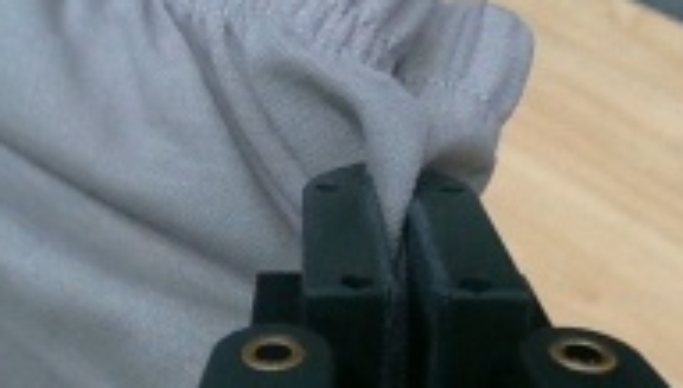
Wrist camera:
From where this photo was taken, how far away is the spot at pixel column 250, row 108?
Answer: 11.4 centimeters.
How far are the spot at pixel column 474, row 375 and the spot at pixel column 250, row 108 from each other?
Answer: 5.4 centimeters.
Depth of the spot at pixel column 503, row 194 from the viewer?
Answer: 32.7 centimeters.
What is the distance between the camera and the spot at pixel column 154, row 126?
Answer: 11.7 centimeters.
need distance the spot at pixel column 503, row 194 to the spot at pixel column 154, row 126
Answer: 23.1 centimeters.
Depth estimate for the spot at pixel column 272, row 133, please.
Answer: 11.3 centimeters.
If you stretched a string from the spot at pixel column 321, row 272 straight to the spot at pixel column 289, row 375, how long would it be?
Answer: 1.5 centimeters.
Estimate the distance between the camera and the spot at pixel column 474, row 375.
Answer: 7.8 centimeters.
